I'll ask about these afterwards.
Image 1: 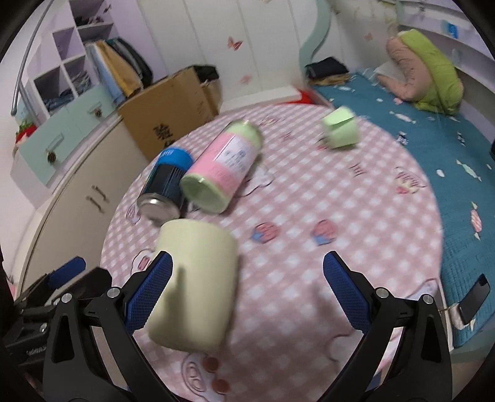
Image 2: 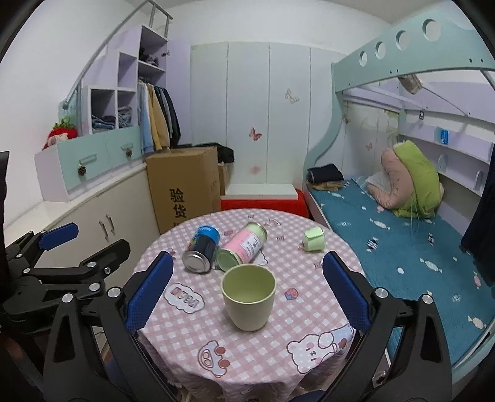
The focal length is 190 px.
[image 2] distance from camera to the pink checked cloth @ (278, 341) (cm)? 25.0 cm
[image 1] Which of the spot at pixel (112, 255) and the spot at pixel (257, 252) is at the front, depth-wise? the spot at pixel (257, 252)
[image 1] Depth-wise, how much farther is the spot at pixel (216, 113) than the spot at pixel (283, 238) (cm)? 114.9 cm
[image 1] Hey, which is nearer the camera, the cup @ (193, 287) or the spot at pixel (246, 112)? the cup @ (193, 287)
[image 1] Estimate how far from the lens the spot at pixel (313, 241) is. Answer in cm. 19.2 cm
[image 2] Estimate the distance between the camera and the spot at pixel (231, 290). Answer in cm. 28.0 cm
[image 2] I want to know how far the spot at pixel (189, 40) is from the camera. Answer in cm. 137.1 cm
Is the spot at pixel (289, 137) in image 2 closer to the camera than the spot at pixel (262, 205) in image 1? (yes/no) no
